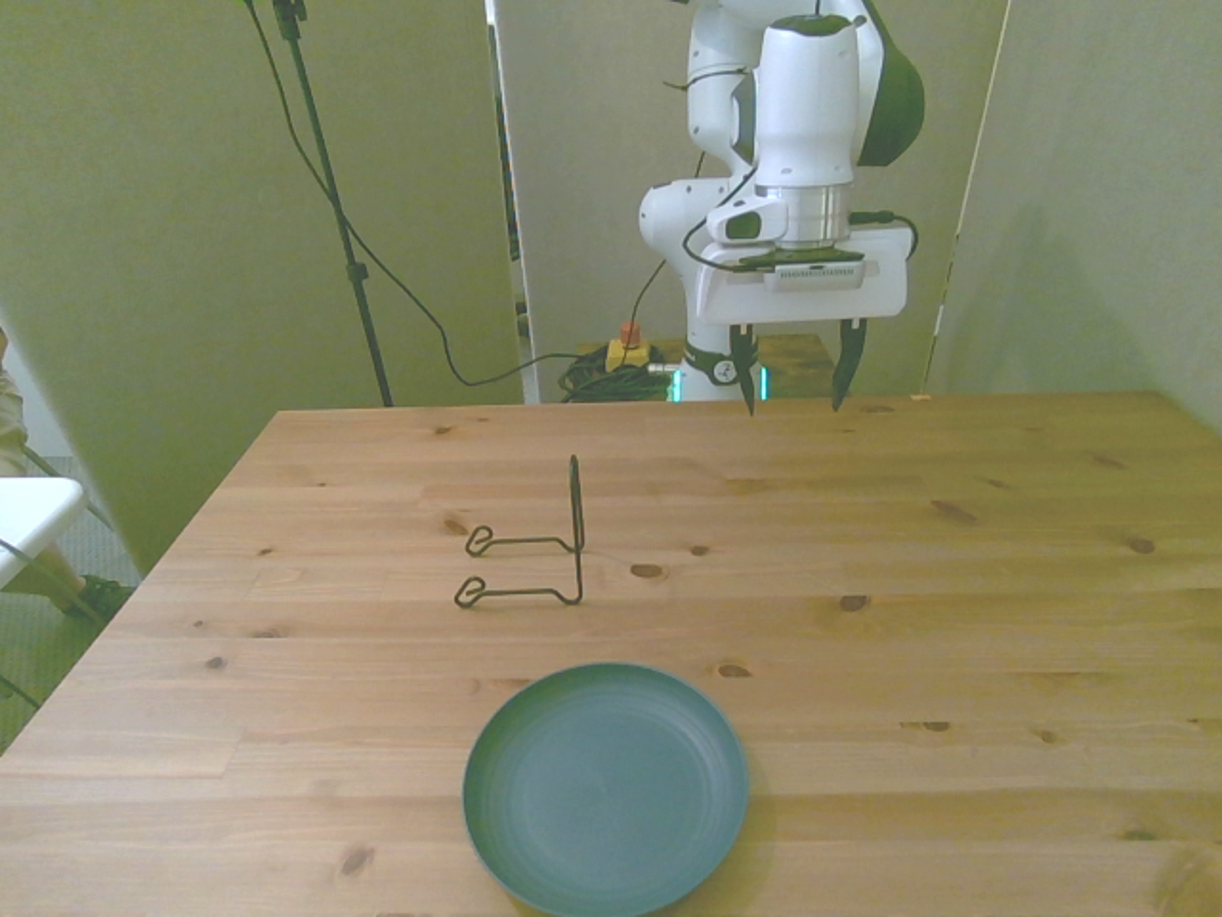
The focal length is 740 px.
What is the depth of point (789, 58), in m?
0.596
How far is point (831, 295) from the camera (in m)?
0.696
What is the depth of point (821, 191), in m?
0.632
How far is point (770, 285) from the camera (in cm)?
69.4
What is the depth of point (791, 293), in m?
0.696
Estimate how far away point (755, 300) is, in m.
0.701
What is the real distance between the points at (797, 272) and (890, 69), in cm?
20.0
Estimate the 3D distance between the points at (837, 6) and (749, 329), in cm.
34.6
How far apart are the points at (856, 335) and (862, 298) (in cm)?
3.8
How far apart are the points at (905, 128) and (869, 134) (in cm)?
3.3
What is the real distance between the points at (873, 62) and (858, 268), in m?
0.190
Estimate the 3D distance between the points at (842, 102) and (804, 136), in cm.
3.9
